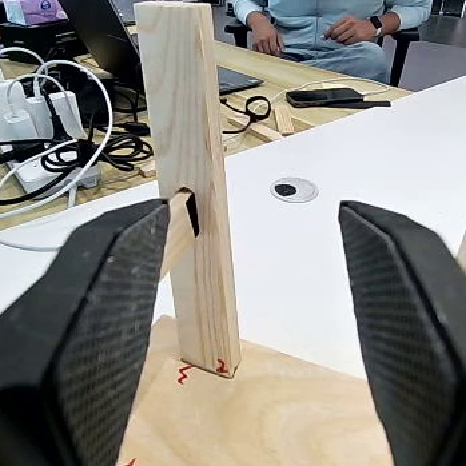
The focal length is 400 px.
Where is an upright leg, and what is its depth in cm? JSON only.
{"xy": [198, 175], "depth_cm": 17.3}
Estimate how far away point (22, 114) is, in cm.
52.1
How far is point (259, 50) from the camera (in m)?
1.385
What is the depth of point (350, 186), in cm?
51.8
